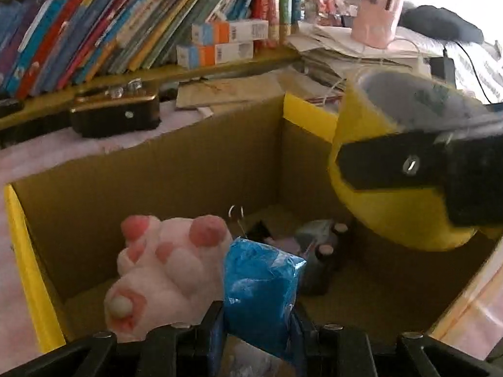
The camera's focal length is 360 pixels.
Query: Determine whether the blue tissue pack is narrower than 1 cm. Format: JSON
Result: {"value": false}
Query: Straight-line distance, the blue tissue pack located at (261, 291) to the roll located at (390, 213), in centimetres? Format: JSON
Result: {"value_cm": 5.3}
Query: I need to know which is nearer the camera, the open cardboard box or the blue tissue pack. Format: JSON
Result: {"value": "blue tissue pack"}
Query: What is the longest dimension of the blue tissue pack, in centimetres? Format: JSON
Result: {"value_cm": 3.9}
Query: how far away is the toy car located at (320, 252) from the open cardboard box located at (152, 174)
(Unit: centimetres) Format: JSON
Result: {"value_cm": 13.5}
Query: which one closer to camera, the roll or the pink plush paw? Format: JSON
Result: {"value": "roll"}
